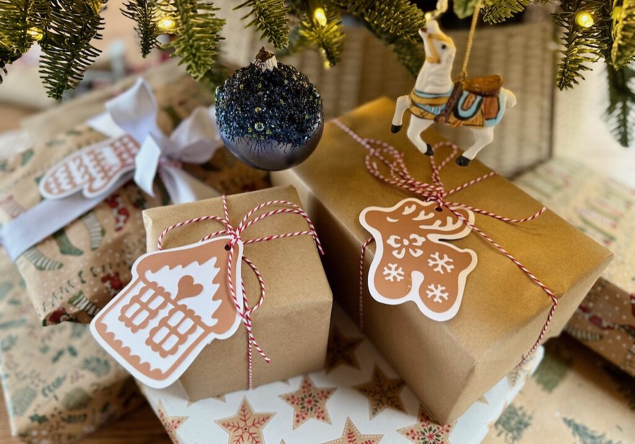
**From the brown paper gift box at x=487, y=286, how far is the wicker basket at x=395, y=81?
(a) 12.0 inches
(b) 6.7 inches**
a

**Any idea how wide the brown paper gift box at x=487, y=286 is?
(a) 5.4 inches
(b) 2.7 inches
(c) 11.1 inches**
a

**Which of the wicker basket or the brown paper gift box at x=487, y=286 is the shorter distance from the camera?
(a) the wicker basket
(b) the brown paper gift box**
b

